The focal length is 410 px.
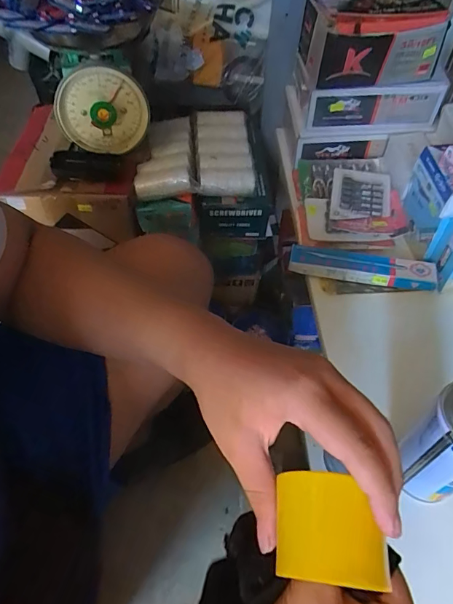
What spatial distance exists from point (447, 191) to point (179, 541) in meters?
0.724

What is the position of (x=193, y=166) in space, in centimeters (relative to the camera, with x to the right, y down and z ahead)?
(-5.7, -23.3, 69.0)

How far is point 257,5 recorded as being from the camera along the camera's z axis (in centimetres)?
78.5

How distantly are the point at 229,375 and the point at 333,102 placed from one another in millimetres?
585

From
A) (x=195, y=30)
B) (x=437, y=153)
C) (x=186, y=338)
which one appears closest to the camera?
(x=186, y=338)

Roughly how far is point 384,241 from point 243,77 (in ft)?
1.532

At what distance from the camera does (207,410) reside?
0.286m

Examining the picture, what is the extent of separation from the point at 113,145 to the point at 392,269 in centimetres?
48.6

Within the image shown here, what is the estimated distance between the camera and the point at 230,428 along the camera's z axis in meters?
0.275

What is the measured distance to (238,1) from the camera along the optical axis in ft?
2.585

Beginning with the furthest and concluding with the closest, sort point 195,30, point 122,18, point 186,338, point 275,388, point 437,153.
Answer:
point 195,30
point 437,153
point 122,18
point 186,338
point 275,388

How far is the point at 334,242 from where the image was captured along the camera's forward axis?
63.3cm

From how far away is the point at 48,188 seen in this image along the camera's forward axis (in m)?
0.630

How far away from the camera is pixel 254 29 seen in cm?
81.3

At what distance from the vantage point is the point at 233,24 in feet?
2.606

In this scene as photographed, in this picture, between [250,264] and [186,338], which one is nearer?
[186,338]

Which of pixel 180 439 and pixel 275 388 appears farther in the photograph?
pixel 180 439

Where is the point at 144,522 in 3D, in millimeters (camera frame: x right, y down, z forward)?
(-151, 403, 792)

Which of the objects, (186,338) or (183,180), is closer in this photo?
(186,338)

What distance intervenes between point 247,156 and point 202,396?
0.533 m

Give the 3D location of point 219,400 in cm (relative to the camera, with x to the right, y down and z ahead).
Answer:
(-0.5, 6.5, 27.8)

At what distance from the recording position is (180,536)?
0.777m

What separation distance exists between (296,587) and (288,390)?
0.108 metres
